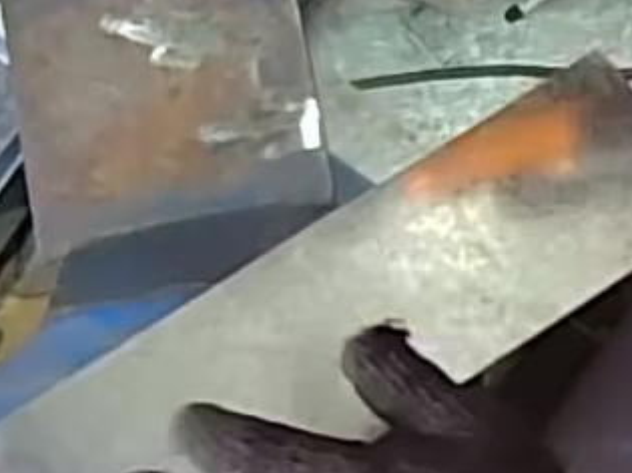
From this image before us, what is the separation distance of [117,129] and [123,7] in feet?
0.21

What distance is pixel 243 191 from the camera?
631 mm

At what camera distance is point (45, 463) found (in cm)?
53.5

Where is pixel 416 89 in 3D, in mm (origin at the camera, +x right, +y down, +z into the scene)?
(65, -94, 817)

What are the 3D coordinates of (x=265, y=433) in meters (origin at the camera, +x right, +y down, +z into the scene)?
(-0.018, 0.072, 0.464)

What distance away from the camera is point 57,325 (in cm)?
56.2

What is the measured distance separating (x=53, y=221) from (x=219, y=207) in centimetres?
8.2

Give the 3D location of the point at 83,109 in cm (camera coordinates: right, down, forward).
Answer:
(-11.8, -6.4, 64.8)

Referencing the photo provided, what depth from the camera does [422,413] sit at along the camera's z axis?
46.3cm

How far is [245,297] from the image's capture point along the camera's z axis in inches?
21.55

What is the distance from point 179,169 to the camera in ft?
2.07

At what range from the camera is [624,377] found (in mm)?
788

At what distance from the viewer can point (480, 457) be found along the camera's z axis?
1.457ft

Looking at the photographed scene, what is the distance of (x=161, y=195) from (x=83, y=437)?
0.14 m

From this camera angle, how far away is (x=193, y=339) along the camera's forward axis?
54.4 centimetres

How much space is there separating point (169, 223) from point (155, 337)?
9.9 cm
